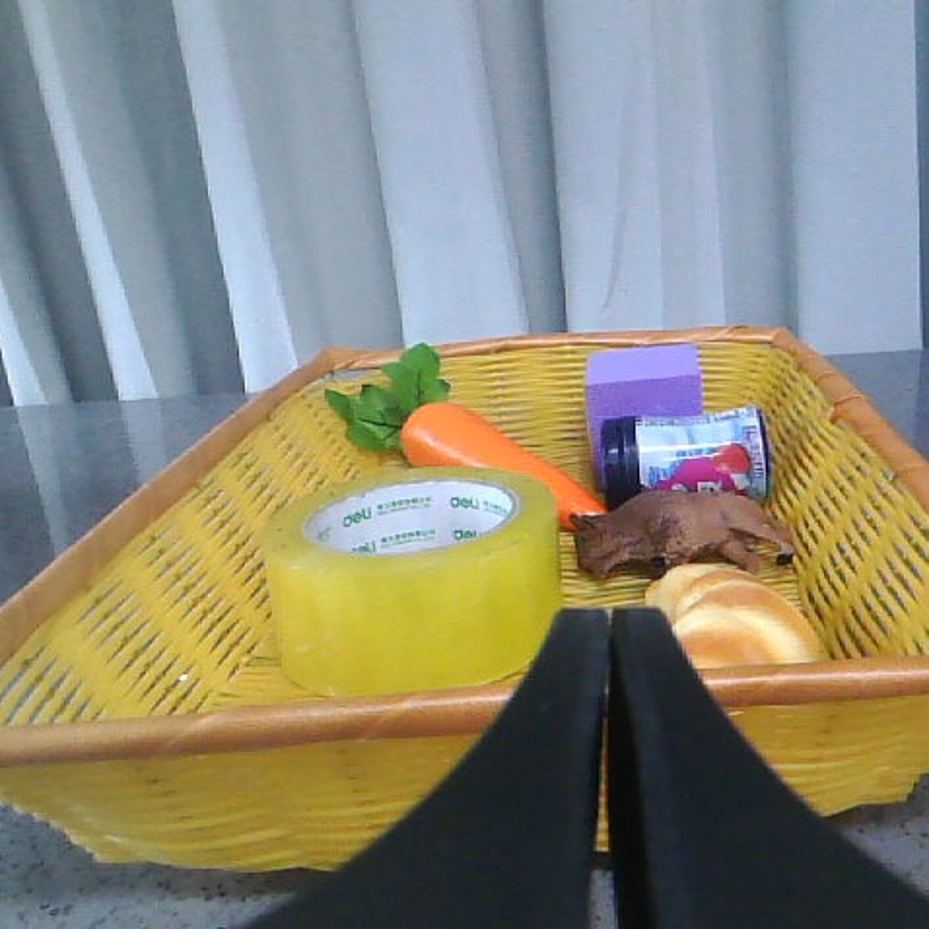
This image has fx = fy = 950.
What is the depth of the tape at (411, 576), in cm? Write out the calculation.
True size ≈ 10.0 cm
Edge pixels: (272, 592), (558, 567)
Apparent size = √((558 − 272)² + (592 − 567)²) = 287 px
Depth = focal length × true size ÷ apparent size = 950 × 10.0 ÷ 287 = 33.1 cm
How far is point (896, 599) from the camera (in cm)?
30.9
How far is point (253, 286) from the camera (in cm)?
72.0
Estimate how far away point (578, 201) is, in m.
0.693
